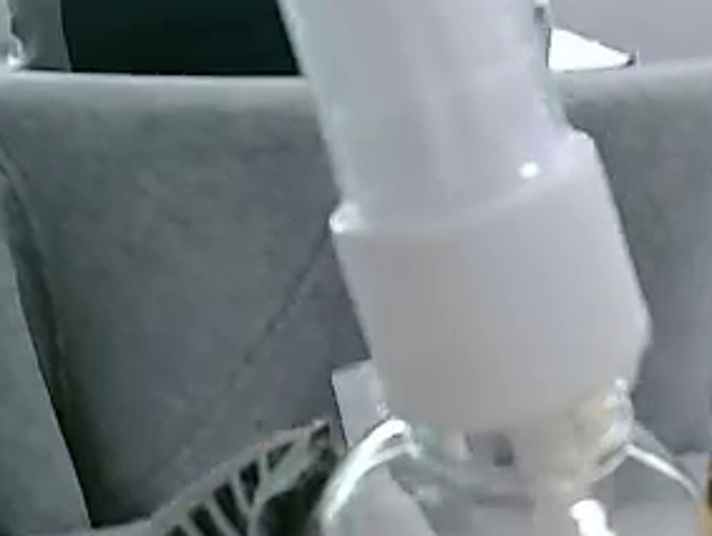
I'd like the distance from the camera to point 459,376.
9.8 centimeters

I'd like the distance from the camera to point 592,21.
257.4 centimeters

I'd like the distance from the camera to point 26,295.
56.5 centimeters

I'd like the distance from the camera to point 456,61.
9.1 centimeters

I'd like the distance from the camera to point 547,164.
9.4 centimeters

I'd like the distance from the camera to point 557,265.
9.5 centimeters

